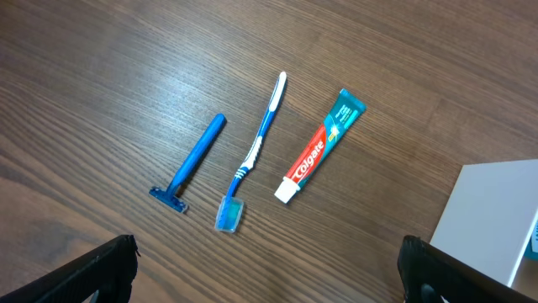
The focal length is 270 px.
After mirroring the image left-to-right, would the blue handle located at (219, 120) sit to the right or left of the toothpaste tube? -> right
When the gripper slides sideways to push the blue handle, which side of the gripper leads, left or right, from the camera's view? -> left
